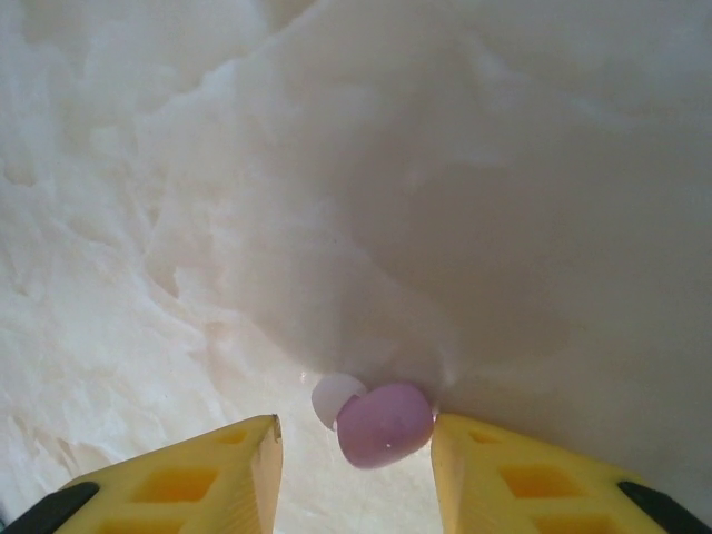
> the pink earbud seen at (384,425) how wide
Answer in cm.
About 1.9 centimeters
